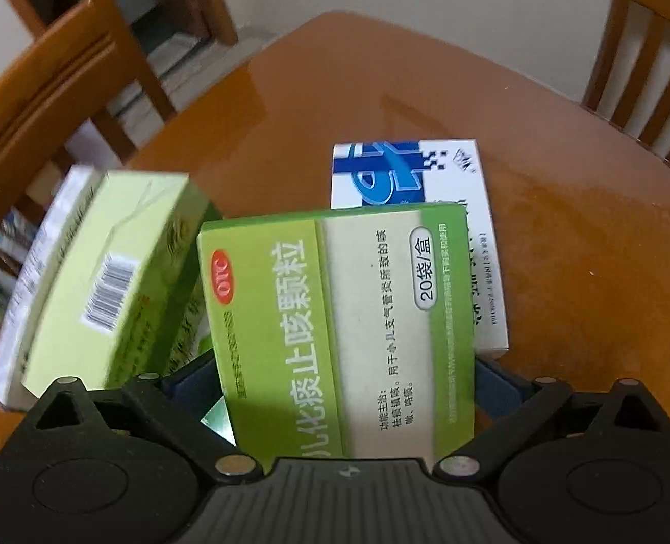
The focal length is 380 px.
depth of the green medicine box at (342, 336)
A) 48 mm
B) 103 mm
B)
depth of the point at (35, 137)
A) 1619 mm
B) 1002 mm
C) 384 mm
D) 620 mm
C)
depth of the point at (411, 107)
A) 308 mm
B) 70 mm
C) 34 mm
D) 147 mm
A)
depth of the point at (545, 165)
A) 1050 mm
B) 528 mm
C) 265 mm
C)
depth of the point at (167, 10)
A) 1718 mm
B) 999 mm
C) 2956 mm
A)
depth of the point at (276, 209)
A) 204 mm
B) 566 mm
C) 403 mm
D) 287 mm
D)
